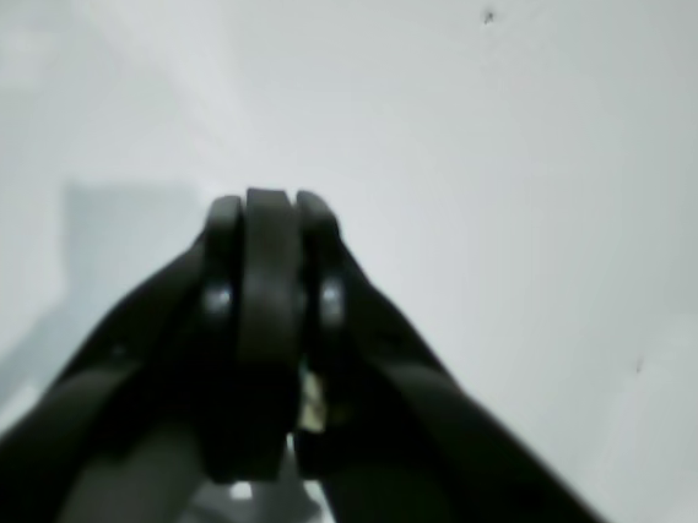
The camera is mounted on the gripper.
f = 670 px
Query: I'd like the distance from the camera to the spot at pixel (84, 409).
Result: Depth: 2.8 inches.
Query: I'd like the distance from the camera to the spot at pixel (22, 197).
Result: Depth: 7.4 inches.
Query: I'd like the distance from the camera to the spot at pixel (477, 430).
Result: Depth: 2.9 inches.
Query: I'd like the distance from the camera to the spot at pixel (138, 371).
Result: Depth: 3.1 inches.
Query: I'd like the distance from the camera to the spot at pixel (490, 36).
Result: Depth: 8.9 inches.
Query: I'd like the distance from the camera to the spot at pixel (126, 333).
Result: Depth: 3.4 inches.
